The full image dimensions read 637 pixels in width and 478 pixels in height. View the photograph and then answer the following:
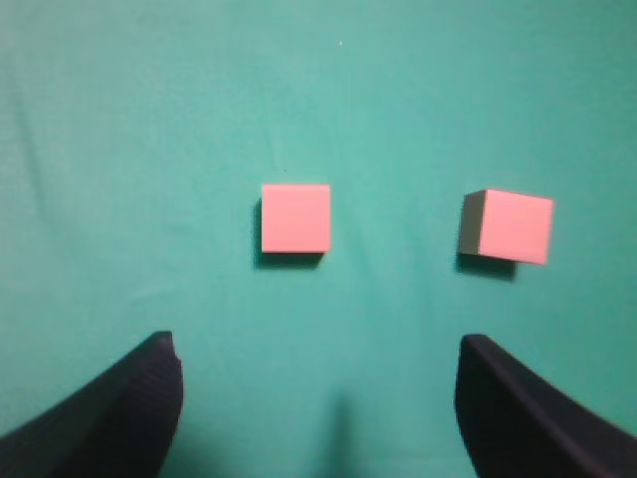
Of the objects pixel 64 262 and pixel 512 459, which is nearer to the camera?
pixel 512 459

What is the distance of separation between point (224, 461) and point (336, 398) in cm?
6.2

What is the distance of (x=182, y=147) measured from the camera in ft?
0.803

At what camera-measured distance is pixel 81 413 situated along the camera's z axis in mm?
80

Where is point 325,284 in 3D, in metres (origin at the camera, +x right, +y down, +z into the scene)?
(0.003, 0.032, 0.243)

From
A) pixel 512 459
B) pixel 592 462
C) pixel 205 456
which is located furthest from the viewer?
pixel 205 456

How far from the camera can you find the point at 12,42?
24.4 cm

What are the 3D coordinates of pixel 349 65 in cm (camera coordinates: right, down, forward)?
(1.5, -8.0, 25.2)

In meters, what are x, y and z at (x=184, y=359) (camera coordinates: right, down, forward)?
(-0.066, 0.068, 0.240)

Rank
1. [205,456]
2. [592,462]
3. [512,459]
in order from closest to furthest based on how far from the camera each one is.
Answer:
[592,462] < [512,459] < [205,456]

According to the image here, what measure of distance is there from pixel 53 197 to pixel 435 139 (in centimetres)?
19.2

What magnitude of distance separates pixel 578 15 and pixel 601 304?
0.151 metres

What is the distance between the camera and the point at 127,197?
0.242m

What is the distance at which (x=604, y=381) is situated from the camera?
9.66 inches

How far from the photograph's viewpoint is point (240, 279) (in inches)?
9.51

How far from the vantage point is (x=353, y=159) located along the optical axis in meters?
0.248

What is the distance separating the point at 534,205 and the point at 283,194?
115 mm

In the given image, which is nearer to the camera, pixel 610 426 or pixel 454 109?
pixel 610 426

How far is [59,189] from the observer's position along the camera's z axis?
0.790 feet

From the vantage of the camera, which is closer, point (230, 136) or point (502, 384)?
point (502, 384)

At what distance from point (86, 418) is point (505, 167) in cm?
22.4

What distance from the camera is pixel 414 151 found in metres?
0.249

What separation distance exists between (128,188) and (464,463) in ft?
0.699
